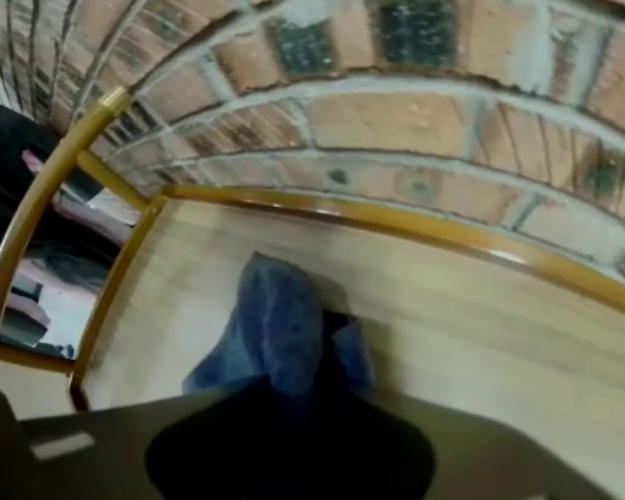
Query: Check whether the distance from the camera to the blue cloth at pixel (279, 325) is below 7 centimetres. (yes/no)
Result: no
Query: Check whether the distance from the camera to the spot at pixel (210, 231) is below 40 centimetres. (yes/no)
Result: yes
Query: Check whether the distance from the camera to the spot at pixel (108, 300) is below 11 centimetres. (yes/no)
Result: no
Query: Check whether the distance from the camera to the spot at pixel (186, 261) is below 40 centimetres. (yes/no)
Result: yes
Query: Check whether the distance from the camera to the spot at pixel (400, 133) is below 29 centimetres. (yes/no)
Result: yes
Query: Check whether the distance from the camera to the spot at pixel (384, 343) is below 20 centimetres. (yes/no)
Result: yes
